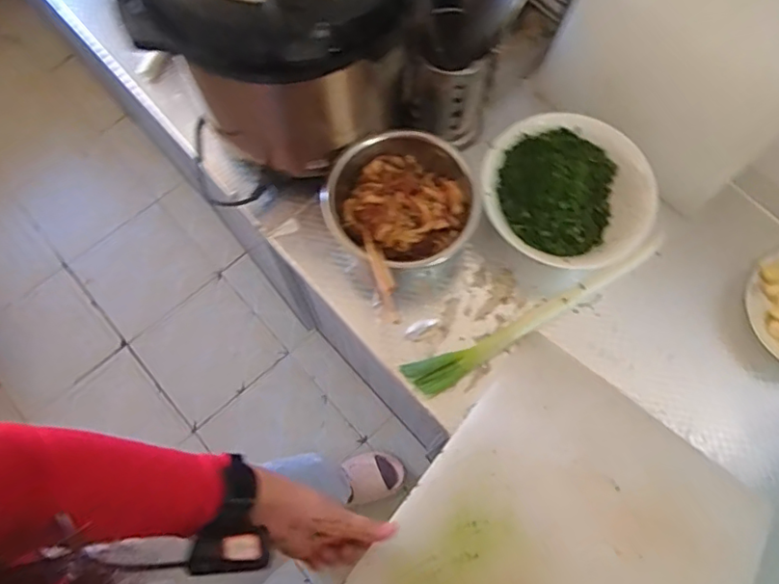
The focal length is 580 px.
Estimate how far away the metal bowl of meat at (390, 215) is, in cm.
76.0
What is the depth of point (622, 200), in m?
0.726
